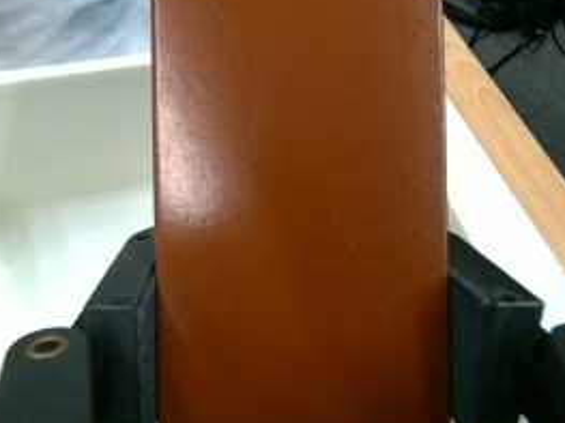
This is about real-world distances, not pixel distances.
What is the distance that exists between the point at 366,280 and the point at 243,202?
0.95 inches

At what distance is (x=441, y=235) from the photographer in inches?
3.15

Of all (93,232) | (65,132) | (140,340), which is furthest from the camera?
(93,232)

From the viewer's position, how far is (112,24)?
0.838ft

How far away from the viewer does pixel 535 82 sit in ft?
4.641

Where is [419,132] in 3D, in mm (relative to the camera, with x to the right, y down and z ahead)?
(23, -13, 80)

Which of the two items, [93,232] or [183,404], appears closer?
[183,404]

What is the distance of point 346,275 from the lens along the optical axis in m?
0.079

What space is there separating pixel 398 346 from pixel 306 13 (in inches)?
2.27

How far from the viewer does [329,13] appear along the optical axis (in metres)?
0.079

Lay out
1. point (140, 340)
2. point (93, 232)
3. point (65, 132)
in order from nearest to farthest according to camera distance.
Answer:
point (140, 340), point (65, 132), point (93, 232)

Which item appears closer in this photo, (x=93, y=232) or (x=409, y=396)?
(x=409, y=396)

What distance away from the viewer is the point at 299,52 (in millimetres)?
79

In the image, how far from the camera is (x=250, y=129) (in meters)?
0.078

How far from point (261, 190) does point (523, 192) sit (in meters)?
0.290

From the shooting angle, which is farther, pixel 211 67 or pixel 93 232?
pixel 93 232

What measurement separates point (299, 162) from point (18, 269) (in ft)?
0.589

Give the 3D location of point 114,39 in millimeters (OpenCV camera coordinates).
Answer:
(-95, -97, 261)

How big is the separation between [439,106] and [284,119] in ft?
0.085

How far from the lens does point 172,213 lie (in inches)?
3.01

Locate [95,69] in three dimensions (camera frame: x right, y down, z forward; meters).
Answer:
(-0.069, -0.052, 0.168)

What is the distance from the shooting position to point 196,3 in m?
0.078
